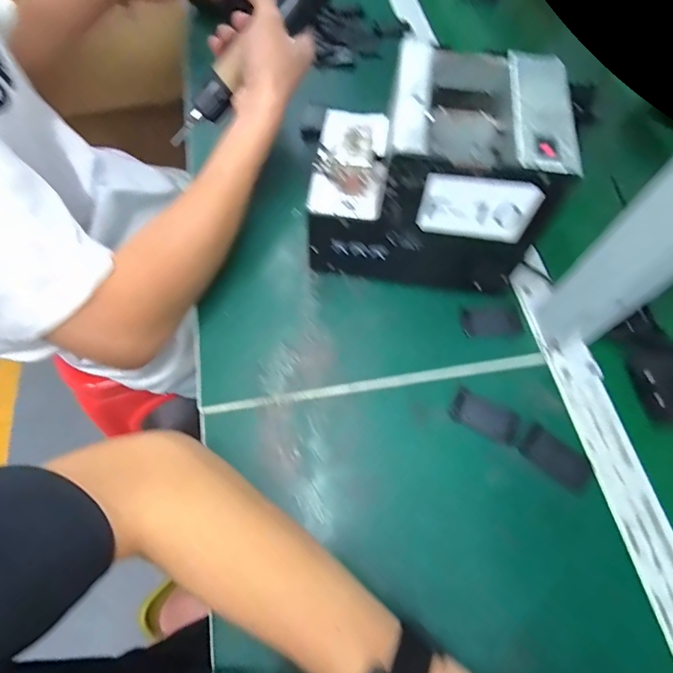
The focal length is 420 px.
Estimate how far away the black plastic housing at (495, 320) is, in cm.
39.3
